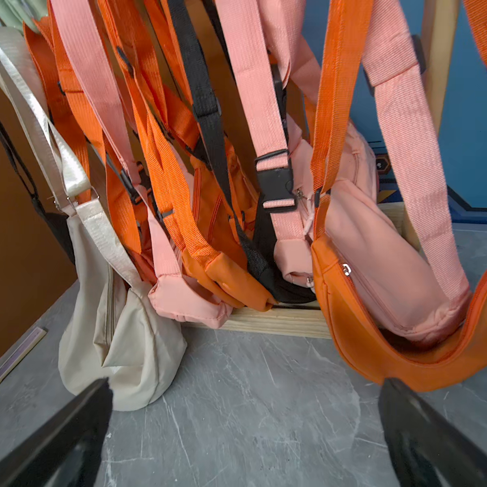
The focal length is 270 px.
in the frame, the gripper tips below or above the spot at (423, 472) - above
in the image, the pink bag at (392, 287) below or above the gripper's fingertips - above
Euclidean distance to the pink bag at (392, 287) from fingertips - 289 mm
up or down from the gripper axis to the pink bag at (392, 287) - down
